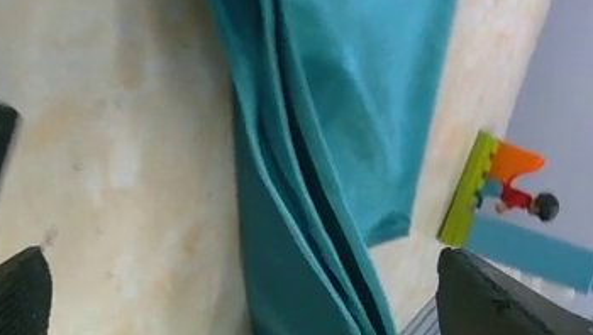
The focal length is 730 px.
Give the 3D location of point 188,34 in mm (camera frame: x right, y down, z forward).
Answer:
(-30, -36, 198)

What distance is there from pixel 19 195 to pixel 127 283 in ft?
0.207

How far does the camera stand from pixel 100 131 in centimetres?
18.0

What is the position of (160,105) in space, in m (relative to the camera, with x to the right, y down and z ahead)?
(-0.038, -0.017, 0.199)

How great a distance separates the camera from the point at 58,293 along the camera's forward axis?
0.189 m

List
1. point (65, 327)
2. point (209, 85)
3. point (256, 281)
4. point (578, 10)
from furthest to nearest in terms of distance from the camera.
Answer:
point (578, 10), point (256, 281), point (209, 85), point (65, 327)

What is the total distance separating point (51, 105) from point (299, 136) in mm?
77

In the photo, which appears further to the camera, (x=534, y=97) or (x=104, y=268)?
(x=534, y=97)

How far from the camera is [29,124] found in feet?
0.516

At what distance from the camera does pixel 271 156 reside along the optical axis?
21.2cm

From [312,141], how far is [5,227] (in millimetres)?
91

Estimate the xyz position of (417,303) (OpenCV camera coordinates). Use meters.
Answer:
(0.102, 0.117, 0.636)

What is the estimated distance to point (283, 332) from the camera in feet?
0.858

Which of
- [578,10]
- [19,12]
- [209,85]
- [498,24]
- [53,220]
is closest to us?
[19,12]

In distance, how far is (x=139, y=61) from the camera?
0.603 feet

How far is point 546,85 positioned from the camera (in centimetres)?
73.9

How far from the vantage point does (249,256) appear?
0.824 feet

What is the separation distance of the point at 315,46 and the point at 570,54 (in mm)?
535

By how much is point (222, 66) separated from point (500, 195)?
450 mm

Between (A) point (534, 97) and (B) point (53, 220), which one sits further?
(A) point (534, 97)

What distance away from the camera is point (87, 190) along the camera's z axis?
0.603 feet

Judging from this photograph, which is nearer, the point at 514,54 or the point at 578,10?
the point at 514,54

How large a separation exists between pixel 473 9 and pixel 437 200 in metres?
0.165
